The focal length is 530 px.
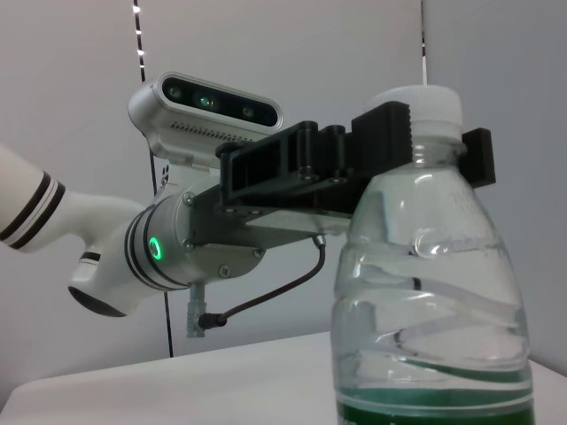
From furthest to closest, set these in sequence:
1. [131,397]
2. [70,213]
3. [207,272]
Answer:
1. [131,397]
2. [70,213]
3. [207,272]

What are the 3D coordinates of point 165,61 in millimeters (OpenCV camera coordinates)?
(-163, -200, 708)

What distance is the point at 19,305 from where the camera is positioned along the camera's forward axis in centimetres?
67.7

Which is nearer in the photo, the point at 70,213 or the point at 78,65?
the point at 70,213

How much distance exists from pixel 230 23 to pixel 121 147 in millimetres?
221

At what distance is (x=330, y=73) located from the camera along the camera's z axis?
0.76 meters

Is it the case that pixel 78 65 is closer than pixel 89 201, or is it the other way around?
pixel 89 201

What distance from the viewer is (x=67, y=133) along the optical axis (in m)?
0.68

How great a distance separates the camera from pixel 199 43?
28.21 inches

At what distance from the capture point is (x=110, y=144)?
0.70m

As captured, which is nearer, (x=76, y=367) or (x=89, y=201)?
(x=89, y=201)

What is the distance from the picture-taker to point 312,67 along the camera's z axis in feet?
2.48

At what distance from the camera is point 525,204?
0.63 meters

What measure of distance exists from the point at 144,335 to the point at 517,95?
1.822 feet

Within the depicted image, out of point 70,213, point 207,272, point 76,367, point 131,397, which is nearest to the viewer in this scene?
point 207,272

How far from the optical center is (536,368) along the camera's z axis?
0.61 meters

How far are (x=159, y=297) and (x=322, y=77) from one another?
14.95 inches

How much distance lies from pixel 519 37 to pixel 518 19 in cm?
2.0

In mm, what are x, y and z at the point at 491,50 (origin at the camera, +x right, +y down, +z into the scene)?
(245, -199, 658)

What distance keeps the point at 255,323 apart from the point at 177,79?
54.4cm

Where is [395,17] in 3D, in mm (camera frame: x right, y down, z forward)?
(153, -284, 779)

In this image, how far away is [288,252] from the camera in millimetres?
776

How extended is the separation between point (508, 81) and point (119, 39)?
0.48m
